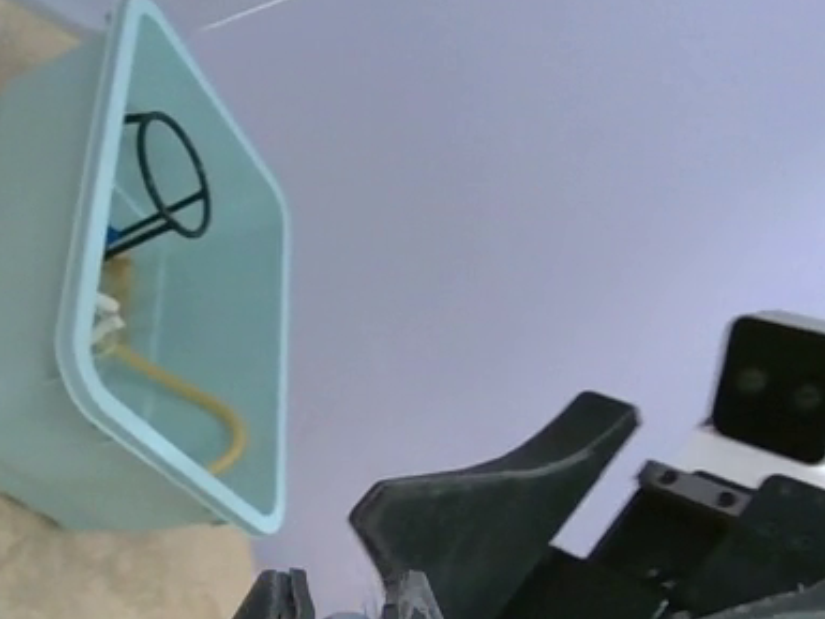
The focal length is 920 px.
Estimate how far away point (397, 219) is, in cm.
81.2
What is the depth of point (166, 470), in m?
0.478
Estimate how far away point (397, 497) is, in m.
0.214
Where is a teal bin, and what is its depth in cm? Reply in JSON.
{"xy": [95, 425], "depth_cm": 44.7}
